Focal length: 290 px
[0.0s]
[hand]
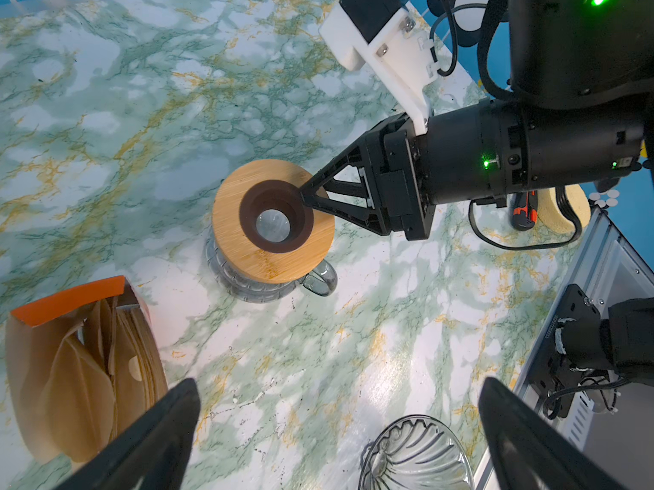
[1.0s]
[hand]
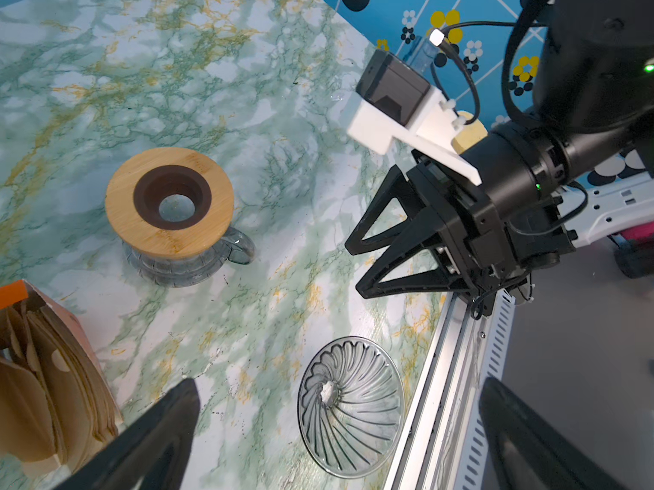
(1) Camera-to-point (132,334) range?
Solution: 0.310 meters
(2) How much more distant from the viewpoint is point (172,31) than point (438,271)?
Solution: 0.227 meters
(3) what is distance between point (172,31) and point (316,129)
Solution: 0.259 meters
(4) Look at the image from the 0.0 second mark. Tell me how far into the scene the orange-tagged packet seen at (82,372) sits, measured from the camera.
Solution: 0.178 meters
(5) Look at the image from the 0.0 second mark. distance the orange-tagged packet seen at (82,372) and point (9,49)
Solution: 0.346 meters
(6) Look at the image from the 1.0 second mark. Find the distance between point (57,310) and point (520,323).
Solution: 0.595 meters
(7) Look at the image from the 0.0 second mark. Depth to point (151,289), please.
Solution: 0.291 meters
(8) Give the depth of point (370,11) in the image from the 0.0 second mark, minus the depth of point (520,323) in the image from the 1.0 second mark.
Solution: -0.328 meters
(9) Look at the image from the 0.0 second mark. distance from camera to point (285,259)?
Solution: 0.229 meters
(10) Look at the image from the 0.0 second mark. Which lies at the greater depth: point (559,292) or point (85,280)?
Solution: Point (559,292)
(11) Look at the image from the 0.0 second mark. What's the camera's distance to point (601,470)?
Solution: 0.062 meters
